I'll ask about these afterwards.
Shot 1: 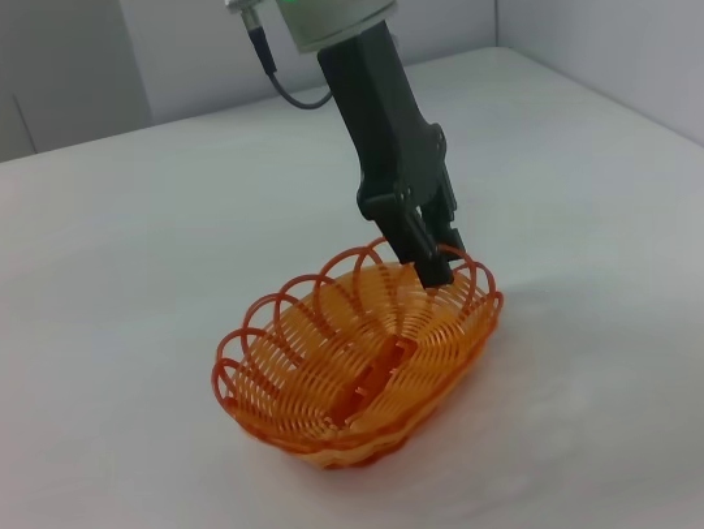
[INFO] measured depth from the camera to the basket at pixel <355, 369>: 0.43 metres
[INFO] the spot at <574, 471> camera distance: 0.36 metres
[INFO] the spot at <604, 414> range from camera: 0.39 metres
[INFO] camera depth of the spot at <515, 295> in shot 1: 0.49 metres
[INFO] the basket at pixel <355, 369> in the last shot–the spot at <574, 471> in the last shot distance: 0.13 metres
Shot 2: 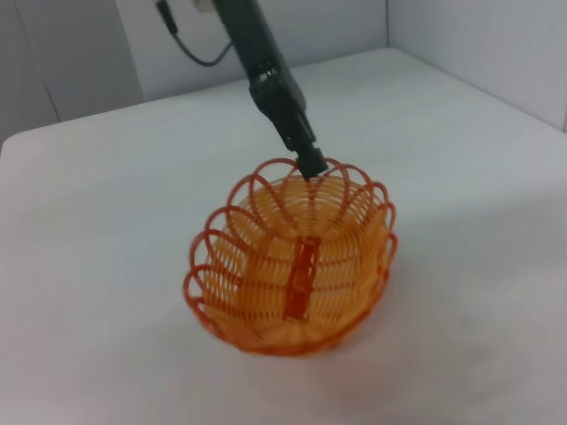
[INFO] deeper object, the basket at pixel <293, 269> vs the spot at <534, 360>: the basket at pixel <293, 269>
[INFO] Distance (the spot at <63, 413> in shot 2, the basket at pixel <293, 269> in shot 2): 0.18 metres
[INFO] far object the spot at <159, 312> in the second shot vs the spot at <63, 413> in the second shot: the spot at <159, 312> in the second shot
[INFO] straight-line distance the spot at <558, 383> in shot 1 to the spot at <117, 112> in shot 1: 0.89 metres
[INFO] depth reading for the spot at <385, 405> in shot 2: 0.33 metres
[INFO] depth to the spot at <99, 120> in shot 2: 0.80 metres
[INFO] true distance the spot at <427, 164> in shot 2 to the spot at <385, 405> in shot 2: 0.30 metres
